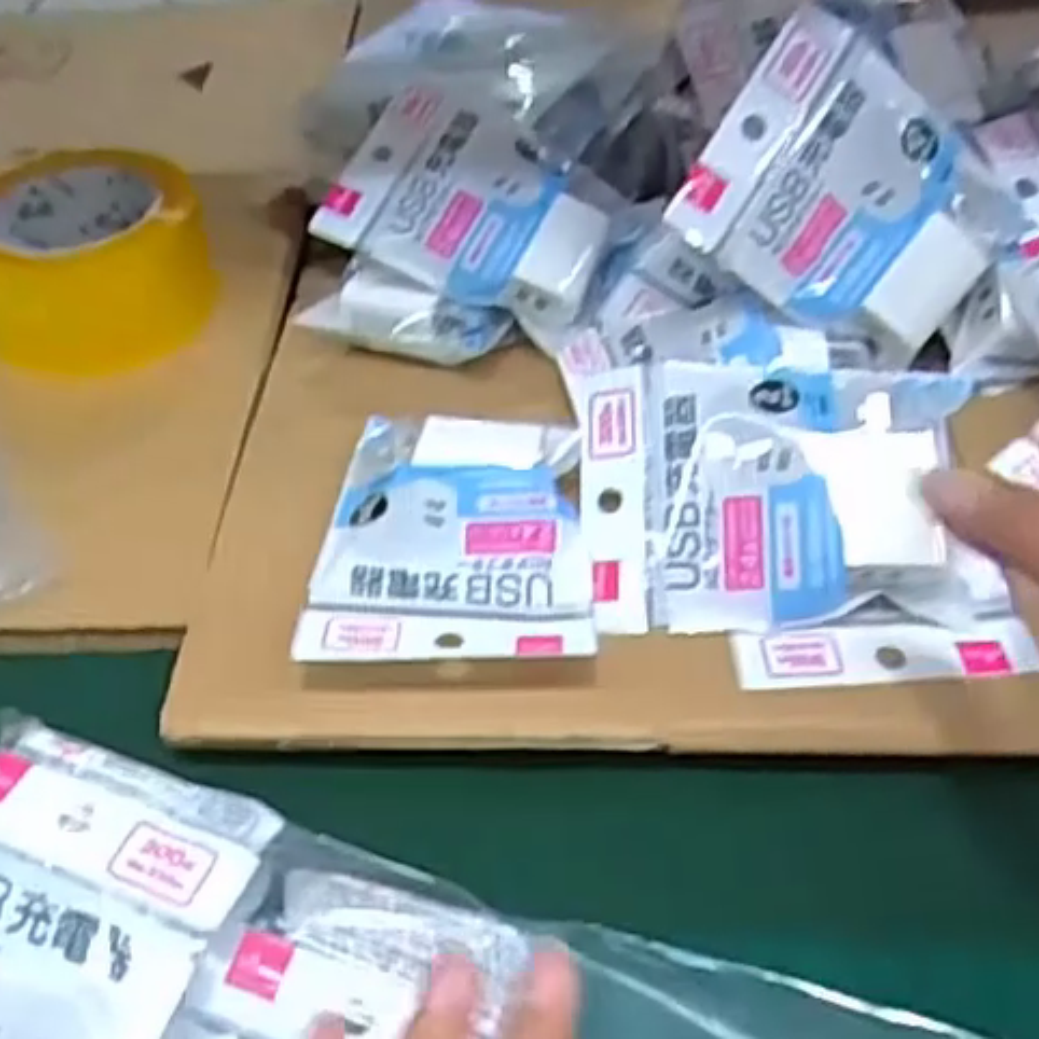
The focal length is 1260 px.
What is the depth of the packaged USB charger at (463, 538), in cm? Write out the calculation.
Opposite edges: (291, 643), (598, 643)
Real size ≈ 11.1 cm
Apparent size = 598 - 291 = 307 px
Depth = focal length * real size / apparent size = 1260 * 11.1 / 307 = 45.6 cm
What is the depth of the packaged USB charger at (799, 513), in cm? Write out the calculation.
Opposite edges: (582, 456), (949, 456)
Real size ≈ 12.6 cm
Apparent size = 949 - 582 = 367 px
Depth = focal length * real size / apparent size = 1260 * 12.6 / 367 = 43.3 cm
